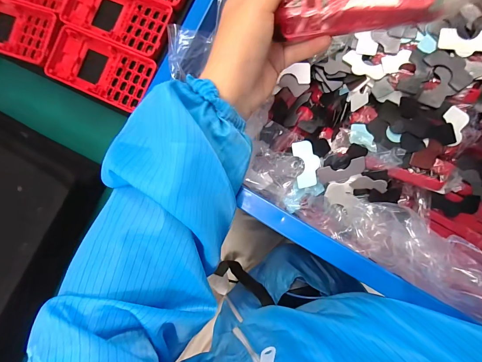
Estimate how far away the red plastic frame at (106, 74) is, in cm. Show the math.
Edge pixels: (53, 47), (147, 89)
True span ≈ 11.8 cm
Span in the image = √((147 − 53)² + (89 − 47)²) = 103 px
Focal length ≈ 270 px
Depth = focal length × true span / span in the image = 270 × 11.8 / 103 = 30.9 cm
